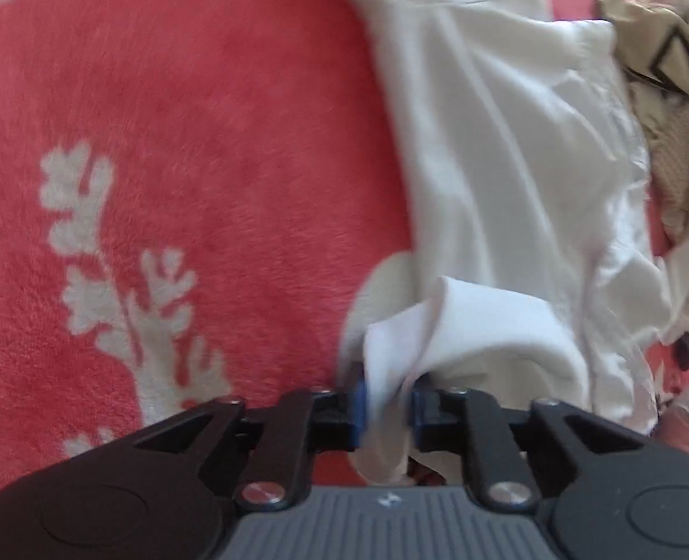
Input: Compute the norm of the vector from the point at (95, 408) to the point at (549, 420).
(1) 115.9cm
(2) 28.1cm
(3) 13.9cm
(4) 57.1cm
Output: (3) 13.9cm
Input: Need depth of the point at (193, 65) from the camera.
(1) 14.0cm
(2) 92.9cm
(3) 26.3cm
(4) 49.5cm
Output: (1) 14.0cm
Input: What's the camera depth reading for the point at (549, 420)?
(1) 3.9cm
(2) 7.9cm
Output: (2) 7.9cm
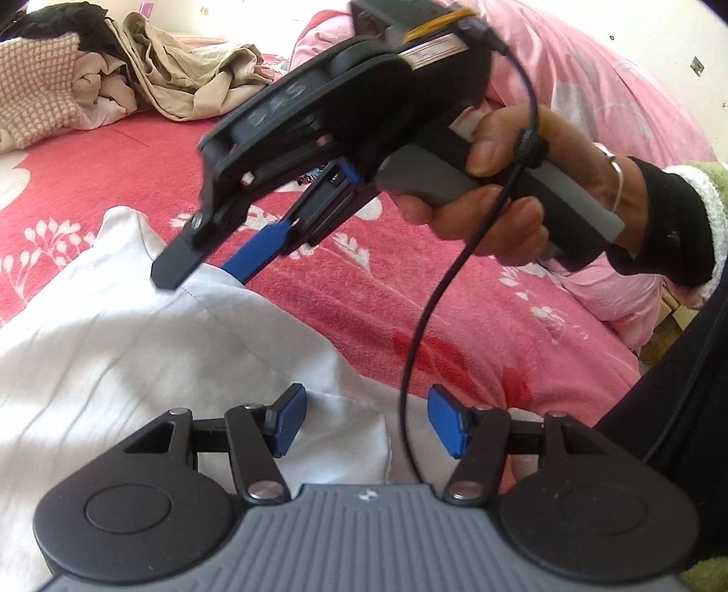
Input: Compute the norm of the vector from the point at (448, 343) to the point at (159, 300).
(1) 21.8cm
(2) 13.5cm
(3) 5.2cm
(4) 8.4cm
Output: (1) 21.8cm
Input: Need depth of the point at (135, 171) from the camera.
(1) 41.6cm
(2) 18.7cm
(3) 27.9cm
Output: (3) 27.9cm
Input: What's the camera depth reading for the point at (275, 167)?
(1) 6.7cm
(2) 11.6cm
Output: (2) 11.6cm
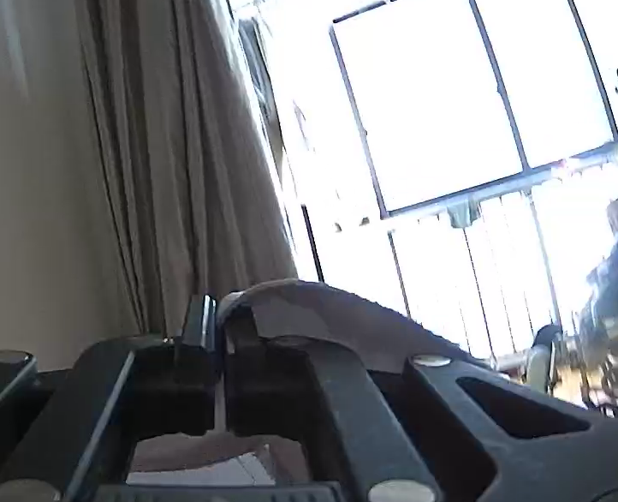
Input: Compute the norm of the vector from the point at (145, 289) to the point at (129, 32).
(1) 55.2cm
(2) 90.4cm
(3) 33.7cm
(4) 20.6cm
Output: (2) 90.4cm
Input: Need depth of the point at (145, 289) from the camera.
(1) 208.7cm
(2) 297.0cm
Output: (1) 208.7cm
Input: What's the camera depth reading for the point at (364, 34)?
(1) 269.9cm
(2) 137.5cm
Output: (1) 269.9cm
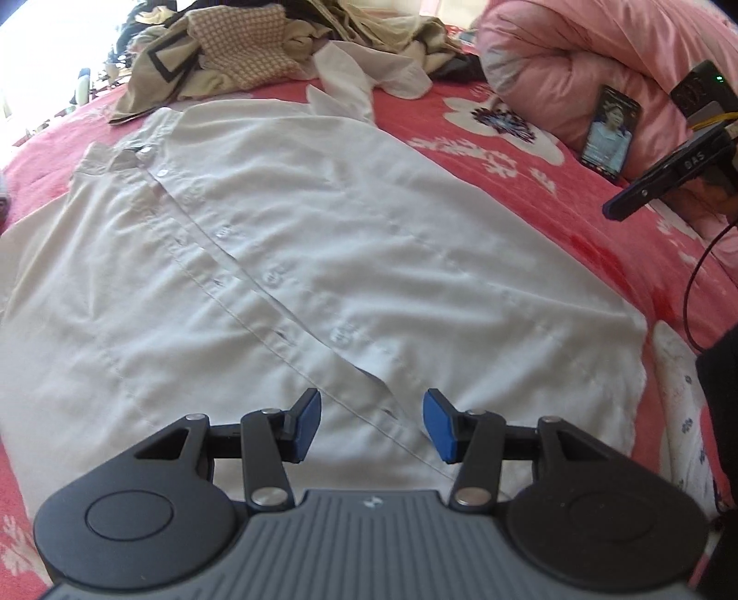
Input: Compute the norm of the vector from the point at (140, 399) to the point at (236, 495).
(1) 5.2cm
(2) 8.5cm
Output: (2) 8.5cm
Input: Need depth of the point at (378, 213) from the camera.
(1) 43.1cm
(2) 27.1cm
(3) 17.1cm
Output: (2) 27.1cm
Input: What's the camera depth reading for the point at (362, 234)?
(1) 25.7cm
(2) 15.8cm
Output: (1) 25.7cm
